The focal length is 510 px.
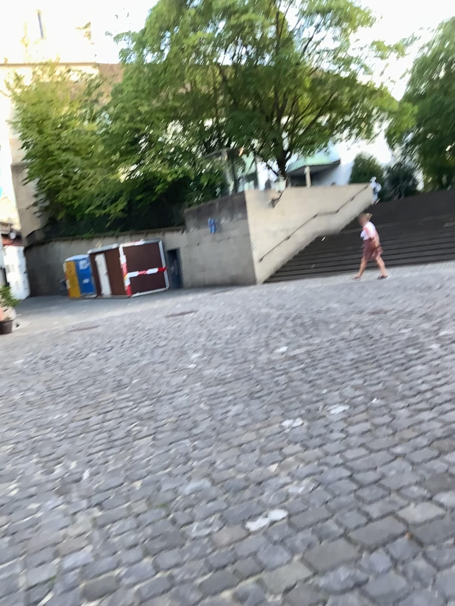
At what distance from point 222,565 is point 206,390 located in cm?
252

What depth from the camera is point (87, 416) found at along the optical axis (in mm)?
4289

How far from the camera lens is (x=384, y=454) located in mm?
2717

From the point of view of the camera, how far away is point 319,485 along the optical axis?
251 cm

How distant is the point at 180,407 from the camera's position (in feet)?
13.6

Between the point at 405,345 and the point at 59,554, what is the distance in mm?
3676

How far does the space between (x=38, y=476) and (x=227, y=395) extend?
1.63 metres

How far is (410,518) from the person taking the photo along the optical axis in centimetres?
212

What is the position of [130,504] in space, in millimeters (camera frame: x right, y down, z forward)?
(-502, 1087, 2645)

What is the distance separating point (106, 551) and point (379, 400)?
2.10 metres

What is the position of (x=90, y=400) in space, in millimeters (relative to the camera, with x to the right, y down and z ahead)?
(-1293, 985, 4801)

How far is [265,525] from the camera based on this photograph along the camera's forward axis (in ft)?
7.37

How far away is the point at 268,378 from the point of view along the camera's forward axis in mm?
4574

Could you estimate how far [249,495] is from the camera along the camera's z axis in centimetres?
255

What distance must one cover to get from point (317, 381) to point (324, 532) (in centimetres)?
218

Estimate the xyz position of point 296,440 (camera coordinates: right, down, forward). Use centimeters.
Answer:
(43, 88, 310)

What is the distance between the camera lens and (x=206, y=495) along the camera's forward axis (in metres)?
2.62
